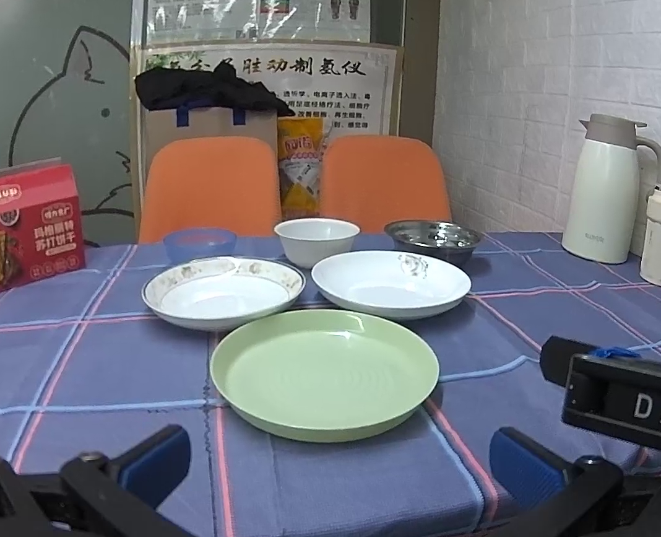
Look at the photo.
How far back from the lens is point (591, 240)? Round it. 70cm.
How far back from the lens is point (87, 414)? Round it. 30cm.
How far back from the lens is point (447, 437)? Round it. 30cm.
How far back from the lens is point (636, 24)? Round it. 65cm.
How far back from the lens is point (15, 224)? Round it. 52cm.
